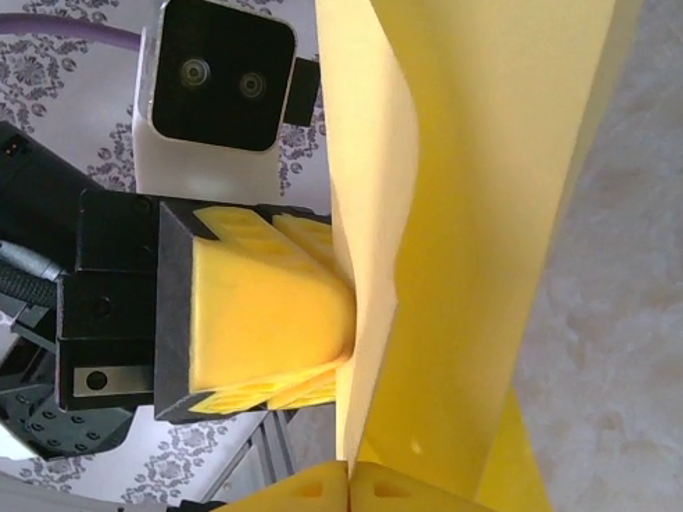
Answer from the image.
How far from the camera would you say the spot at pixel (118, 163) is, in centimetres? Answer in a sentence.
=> The z-distance from the camera to the spot at pixel (118, 163) is 59.8cm.
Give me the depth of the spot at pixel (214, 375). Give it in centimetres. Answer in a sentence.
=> The distance between the lens and the spot at pixel (214, 375) is 11.2cm.
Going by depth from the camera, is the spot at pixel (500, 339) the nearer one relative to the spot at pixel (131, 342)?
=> yes
